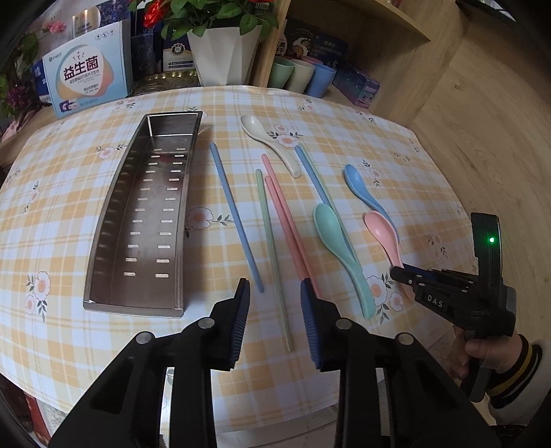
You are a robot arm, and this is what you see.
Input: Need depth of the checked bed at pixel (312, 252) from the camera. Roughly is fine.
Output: No checked bed in view, so I can't say.
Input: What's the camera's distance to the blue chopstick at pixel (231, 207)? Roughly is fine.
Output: 25 cm
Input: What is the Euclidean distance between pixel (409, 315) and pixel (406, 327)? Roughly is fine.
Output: 2 cm
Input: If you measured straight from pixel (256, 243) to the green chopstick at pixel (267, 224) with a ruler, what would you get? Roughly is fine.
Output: 3 cm
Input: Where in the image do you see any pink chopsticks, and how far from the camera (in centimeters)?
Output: (282, 210), 26 cm
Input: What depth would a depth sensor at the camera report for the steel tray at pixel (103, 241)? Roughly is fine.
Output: 16 cm
